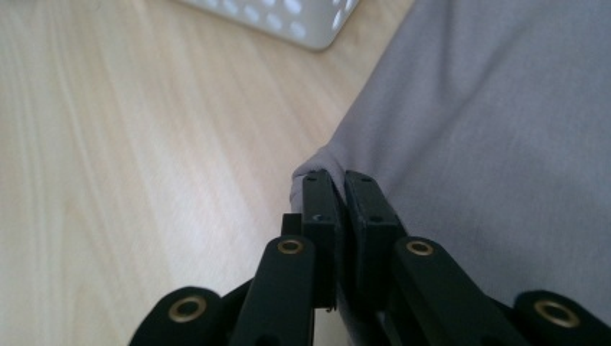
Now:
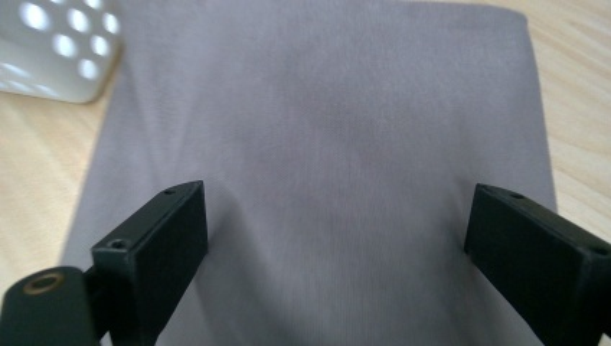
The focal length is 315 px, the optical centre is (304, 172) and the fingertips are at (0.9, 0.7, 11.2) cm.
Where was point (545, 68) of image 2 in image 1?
out of view
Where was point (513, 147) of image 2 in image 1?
out of view
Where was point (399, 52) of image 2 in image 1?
out of view
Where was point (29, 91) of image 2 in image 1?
[278, 28]
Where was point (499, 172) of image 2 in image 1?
out of view
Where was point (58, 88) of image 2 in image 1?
[310, 28]
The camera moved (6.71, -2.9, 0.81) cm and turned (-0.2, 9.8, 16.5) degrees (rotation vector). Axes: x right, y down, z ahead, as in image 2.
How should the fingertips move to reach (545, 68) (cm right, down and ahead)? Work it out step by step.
In image 1: out of view, so can't triangulate
Depth ≈ 15.7 cm
Right of the camera = (x - centre x) × depth / focal length = (545 - 304) × 15.7 / 315 = 12.0 cm
Down from the camera = (y - centre y) × depth / focal length = (68 - 172) × 15.7 / 315 = -5.2 cm
Offset = (right, down, depth) - fingertips = (12.0, -5.2, 15.7) - (0.9, 0.7, 11.2) = (11.1, -5.9, 4.5) cm
Between the fingers? no
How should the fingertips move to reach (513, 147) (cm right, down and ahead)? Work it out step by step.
In image 1: out of view, so can't triangulate
Depth ≈ 14.4 cm
Right of the camera ≈ 9.7 cm
Down from the camera ≈ -1.2 cm
Offset = (right, down, depth) - fingertips = (9.7, -1.2, 14.4) - (0.9, 0.7, 11.2) = (8.8, -1.9, 3.2) cm
Between the fingers? no
